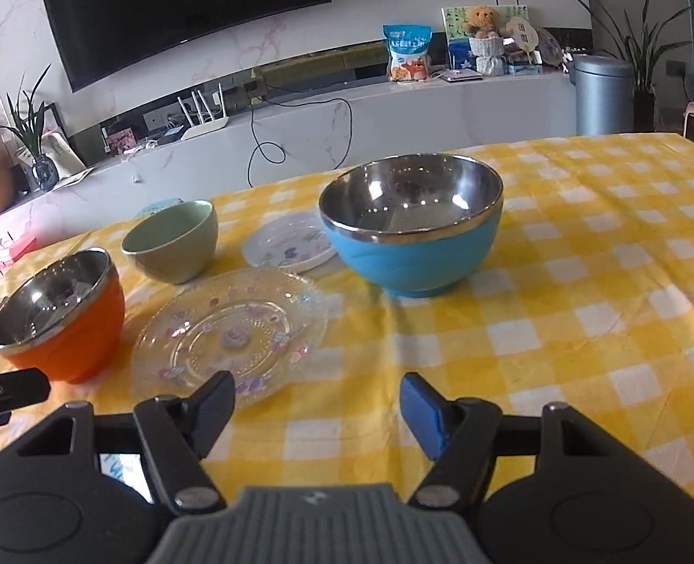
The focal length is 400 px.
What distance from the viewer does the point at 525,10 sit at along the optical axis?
4.383 feet

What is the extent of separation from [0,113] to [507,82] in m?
2.429

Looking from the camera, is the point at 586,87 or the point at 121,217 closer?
the point at 586,87

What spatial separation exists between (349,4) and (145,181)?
3.627ft

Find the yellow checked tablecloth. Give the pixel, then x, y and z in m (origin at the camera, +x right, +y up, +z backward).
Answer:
(598, 297), at (0.175, -0.010, -0.247)

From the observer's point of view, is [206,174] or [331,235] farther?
[206,174]

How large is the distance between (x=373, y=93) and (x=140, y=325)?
1.335 metres

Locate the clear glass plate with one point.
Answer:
[232,329]

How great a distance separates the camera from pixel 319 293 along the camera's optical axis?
0.303 m

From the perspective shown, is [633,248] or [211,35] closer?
[633,248]

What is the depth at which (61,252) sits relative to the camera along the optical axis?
52.2 centimetres

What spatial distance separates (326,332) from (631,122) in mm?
1548

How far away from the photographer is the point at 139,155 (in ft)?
4.870

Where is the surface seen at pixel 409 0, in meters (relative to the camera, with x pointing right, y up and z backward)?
(0.272, 1.126, -1.352)

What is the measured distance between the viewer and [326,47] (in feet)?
4.855

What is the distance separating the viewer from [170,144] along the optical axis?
1.447 meters

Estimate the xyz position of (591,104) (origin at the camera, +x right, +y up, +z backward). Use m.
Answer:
(0.903, 0.641, -1.200)

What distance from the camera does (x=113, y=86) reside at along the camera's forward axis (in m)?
1.490

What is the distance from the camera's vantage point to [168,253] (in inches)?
12.76
